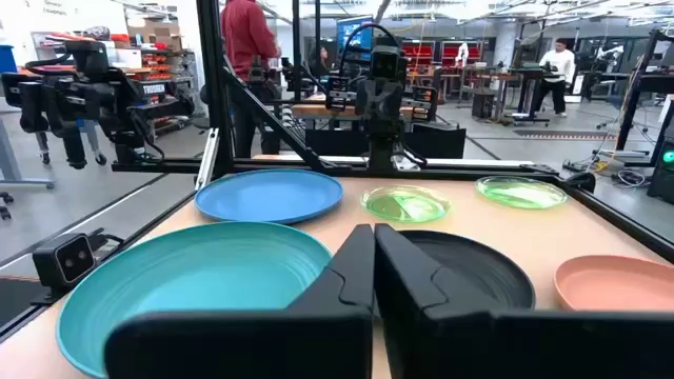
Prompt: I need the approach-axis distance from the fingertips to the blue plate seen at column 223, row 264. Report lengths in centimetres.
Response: The remaining forward travel before the fingers are even with the blue plate seen at column 223, row 264 is 27.3 cm.

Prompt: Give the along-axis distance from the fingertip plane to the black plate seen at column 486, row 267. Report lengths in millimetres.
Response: The approach-axis offset between the TCP and the black plate seen at column 486, row 267 is 251 mm.

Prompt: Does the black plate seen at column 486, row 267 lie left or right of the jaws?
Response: To grasp the black plate seen at column 486, row 267, the jaws have to slide right.

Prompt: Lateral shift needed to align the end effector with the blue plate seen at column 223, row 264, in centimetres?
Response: The lateral offset of the blue plate seen at column 223, row 264 from the gripper fingertips is 15.1 cm left.

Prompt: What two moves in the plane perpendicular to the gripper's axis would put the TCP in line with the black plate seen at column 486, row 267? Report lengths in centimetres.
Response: The alignment correction needed for the black plate seen at column 486, row 267 in gripper coordinates is 16.7 cm right and 17.2 cm down.

